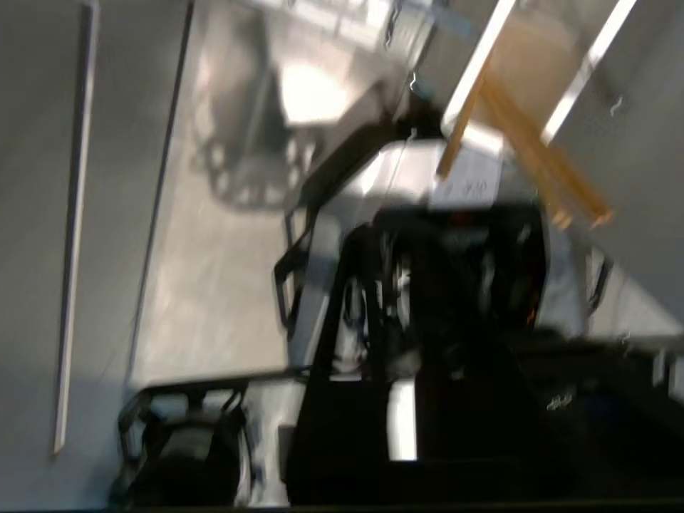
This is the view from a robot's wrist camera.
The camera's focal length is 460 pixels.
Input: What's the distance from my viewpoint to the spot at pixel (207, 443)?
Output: 42.2 cm
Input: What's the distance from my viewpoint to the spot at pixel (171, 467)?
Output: 40.7 cm
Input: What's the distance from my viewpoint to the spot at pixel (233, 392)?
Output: 45.5 cm
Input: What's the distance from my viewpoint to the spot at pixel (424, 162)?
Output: 59.6 cm
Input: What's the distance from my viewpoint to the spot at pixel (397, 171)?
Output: 60.4 cm
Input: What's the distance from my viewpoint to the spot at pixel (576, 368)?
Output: 39.7 cm
